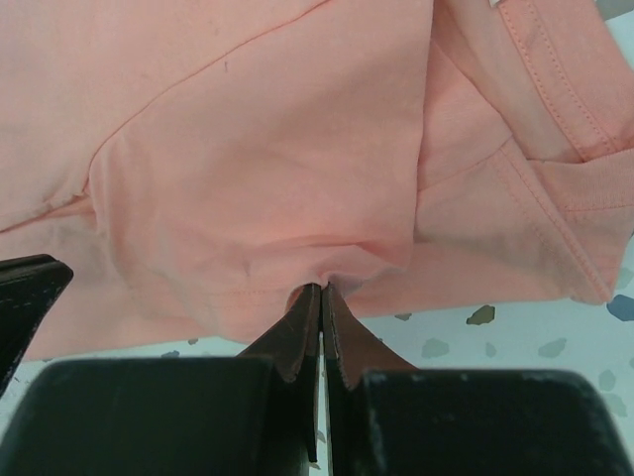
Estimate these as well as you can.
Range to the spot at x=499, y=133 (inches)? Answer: 6.3
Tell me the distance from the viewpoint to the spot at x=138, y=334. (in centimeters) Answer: 27.3
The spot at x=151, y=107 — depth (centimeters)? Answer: 20.2
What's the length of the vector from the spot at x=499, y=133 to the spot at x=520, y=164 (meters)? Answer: 0.015
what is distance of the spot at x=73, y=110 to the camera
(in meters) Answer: 0.222
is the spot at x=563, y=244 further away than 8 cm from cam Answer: Yes.
